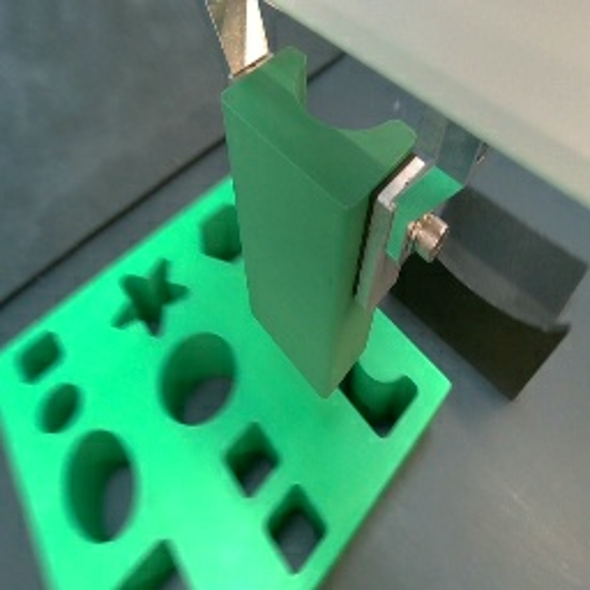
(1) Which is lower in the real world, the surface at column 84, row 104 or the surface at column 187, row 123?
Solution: the surface at column 187, row 123
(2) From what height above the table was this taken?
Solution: 10.5 in
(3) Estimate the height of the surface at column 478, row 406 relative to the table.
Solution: 0.0 in
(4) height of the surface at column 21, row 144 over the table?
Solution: 2.8 in
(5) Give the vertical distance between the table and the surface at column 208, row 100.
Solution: 1.2 in
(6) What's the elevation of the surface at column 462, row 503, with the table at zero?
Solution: 0.0 in
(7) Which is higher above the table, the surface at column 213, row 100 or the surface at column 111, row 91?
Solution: the surface at column 111, row 91
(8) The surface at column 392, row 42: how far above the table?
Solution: 9.1 in
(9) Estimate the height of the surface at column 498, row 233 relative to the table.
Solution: 0.8 in
